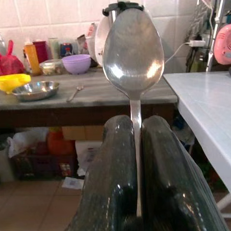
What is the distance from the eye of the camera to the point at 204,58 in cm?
86.2

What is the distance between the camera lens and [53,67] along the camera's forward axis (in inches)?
37.87

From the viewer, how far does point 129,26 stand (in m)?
0.13

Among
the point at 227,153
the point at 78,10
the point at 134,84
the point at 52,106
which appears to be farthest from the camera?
the point at 78,10

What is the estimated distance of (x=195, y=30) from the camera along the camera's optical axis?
950mm

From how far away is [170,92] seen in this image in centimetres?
61.0

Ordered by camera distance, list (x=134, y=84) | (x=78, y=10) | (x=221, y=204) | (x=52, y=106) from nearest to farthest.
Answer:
(x=134, y=84) < (x=52, y=106) < (x=221, y=204) < (x=78, y=10)

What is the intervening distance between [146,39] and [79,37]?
3.574 ft

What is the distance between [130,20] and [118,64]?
0.104 ft

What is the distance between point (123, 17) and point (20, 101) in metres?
0.58

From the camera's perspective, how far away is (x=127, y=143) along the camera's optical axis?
71mm

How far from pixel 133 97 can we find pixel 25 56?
1090 mm

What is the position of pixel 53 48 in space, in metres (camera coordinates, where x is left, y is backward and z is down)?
(0.376, -1.172, -0.406)

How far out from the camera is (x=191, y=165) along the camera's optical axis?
62 millimetres

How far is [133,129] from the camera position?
3.36 inches

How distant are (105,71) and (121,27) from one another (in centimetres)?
3.1

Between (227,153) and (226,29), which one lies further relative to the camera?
(226,29)

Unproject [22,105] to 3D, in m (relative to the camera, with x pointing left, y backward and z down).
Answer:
(0.286, -0.602, -0.031)

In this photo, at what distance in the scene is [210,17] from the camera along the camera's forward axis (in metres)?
0.84

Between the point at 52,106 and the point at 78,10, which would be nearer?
the point at 52,106

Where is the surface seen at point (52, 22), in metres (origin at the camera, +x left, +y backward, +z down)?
(0.375, -1.156, -0.557)

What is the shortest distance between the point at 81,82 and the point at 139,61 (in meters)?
0.71

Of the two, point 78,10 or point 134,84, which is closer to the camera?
point 134,84
